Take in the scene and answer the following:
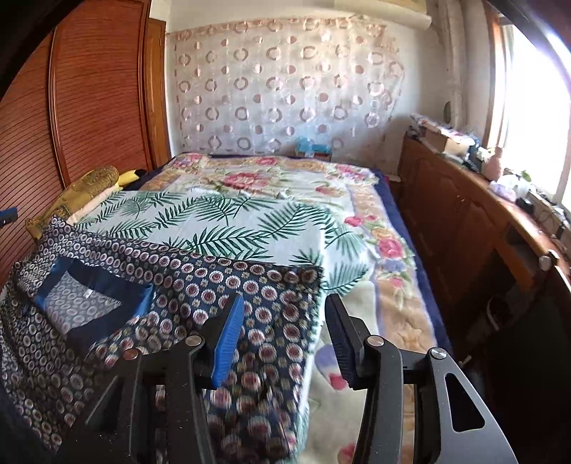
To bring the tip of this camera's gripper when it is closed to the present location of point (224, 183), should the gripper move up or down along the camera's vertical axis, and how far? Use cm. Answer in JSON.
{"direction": "up", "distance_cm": 38.3}

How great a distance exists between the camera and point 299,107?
1.725m

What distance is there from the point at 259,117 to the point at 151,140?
103.5 cm

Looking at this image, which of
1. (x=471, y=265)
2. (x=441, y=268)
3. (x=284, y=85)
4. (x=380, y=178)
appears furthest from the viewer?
(x=284, y=85)

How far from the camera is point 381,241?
0.772m

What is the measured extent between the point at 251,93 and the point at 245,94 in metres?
0.056

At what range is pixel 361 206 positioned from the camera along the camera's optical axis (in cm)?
102.5

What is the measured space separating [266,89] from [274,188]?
1203 millimetres

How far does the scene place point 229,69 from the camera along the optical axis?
1.522 m

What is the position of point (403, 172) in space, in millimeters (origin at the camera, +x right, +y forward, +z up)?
(1079, 1753, 662)

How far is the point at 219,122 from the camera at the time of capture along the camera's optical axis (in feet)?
6.181

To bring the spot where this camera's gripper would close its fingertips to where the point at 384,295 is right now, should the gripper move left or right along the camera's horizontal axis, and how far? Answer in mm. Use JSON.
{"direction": "right", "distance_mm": 270}

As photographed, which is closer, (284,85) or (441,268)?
(441,268)

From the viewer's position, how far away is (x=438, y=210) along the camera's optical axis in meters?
1.202

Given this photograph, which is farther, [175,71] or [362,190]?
[175,71]

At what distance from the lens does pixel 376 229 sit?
0.848m

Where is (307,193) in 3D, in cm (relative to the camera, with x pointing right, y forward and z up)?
(11.3, 113.0, 26.6)

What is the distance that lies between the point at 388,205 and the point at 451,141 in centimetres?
76.0

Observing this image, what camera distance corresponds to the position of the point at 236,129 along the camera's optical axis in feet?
6.282

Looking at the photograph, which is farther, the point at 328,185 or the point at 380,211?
the point at 328,185

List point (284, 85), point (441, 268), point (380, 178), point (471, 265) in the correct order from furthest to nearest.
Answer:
point (284, 85) > point (380, 178) > point (441, 268) > point (471, 265)

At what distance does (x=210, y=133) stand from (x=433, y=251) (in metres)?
2.222

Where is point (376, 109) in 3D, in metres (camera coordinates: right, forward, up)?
(0.807, 1.581, 1.194)

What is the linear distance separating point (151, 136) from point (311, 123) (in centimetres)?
136.2

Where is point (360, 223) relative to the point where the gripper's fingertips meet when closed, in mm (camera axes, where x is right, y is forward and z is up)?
(313, 763, 122)

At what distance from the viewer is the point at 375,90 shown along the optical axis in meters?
1.469

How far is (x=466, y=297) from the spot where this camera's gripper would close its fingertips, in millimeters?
1212
